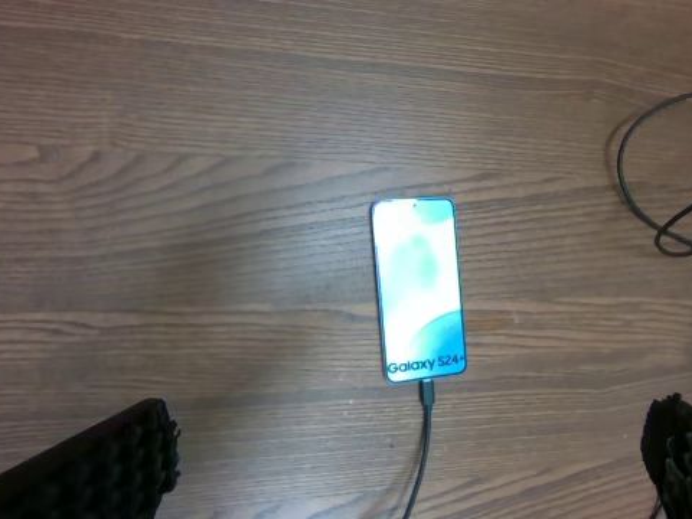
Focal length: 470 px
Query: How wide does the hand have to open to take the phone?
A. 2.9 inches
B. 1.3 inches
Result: A
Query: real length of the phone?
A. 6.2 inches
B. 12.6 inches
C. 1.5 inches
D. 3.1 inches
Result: A
